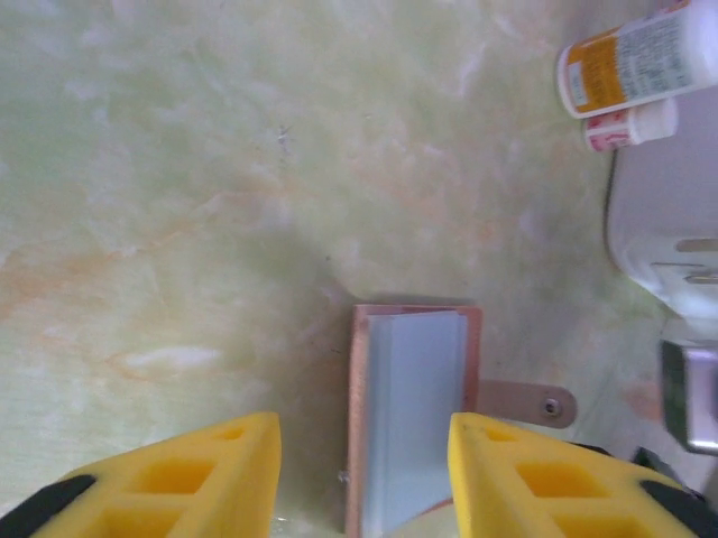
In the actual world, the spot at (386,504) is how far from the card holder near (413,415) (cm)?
4.0 centimeters.
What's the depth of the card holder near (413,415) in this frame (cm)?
20.1 centimeters.
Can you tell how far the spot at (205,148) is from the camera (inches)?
6.0 inches.
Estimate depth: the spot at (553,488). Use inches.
2.8 inches.
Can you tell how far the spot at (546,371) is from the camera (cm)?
29.6 centimeters.
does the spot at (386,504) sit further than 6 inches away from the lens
Yes.
